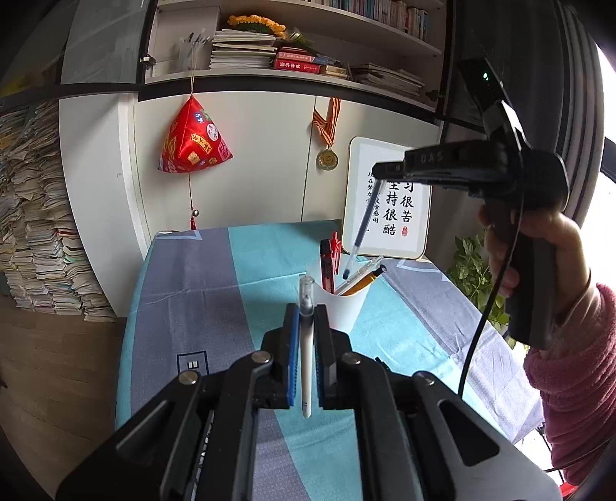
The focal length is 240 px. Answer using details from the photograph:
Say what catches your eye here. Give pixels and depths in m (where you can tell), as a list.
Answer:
- white pen (305,358)
- blue pen (362,227)
- white cup (349,308): 0.255 m
- red pouch (193,143): 0.428 m

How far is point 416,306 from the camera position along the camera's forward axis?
0.367 meters

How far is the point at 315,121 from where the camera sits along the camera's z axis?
61.7cm

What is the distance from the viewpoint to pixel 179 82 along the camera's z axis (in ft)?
1.455

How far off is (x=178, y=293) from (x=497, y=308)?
0.872 meters

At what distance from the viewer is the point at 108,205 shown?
484 millimetres

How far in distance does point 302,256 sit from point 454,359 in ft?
1.066

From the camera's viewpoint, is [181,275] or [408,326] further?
[181,275]

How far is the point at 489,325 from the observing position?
0.333m

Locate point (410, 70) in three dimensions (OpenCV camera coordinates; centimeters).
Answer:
(45.8, -82.0, 76.2)

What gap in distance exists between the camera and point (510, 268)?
12.2 centimetres

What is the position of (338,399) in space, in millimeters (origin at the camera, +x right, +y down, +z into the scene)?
(10, 49, 67)

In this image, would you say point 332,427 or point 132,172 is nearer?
point 332,427

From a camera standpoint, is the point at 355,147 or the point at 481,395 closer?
the point at 481,395

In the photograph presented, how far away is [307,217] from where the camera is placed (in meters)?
0.803

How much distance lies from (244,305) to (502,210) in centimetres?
32.8

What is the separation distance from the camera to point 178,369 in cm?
22.5

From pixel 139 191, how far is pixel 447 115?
1.121 metres
